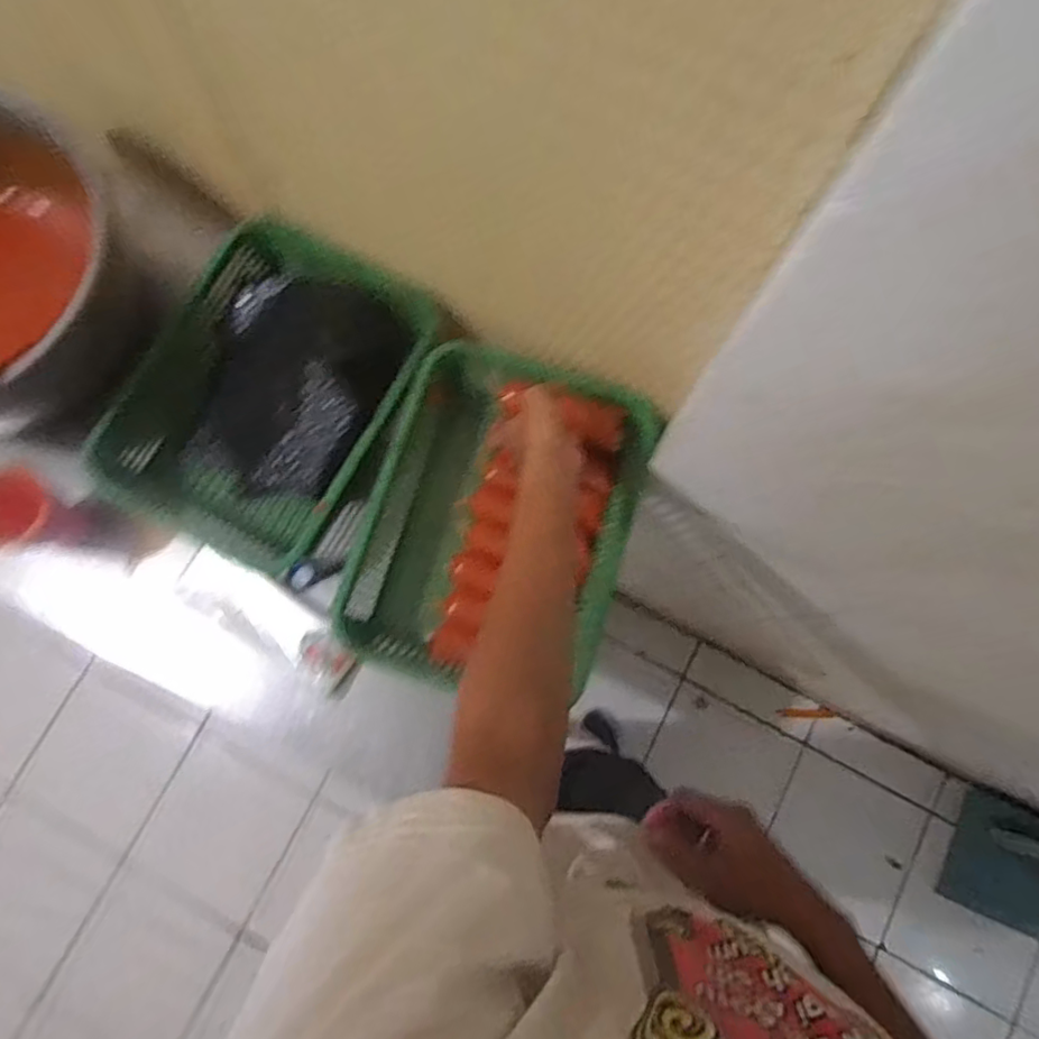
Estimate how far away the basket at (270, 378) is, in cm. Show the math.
Opposite edges: (343, 249), (198, 541)
Actual span ≈ 36.2 cm
Span in pixels = sqrt((343 - 198)^2 + (541 - 249)^2) = 326 px
Focal length ≈ 670 px
Depth = focal length * actual span / span in pixels = 670 * 36.2 / 326 = 74.4 cm
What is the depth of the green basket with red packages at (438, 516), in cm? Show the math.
Opposite edges: (543, 360), (445, 683)
Actual span ≈ 36.5 cm
Span in pixels = sqrt((543 - 445)^2 + (683 - 360)^2) = 338 px
Depth = focal length * actual span / span in pixels = 670 * 36.5 / 338 = 72.4 cm
